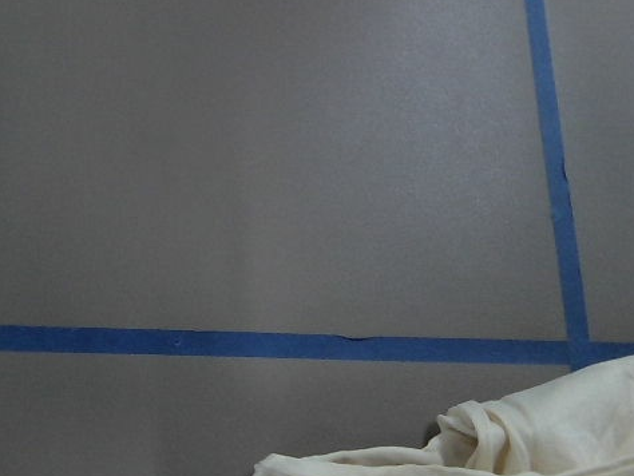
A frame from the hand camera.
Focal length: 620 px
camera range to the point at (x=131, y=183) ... 264 mm
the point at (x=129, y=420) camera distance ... 234 mm
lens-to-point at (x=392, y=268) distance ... 268 mm
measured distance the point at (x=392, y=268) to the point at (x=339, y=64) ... 100 mm
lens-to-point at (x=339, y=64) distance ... 294 mm
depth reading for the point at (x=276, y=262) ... 262 mm
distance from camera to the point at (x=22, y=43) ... 276 mm
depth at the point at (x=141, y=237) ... 258 mm
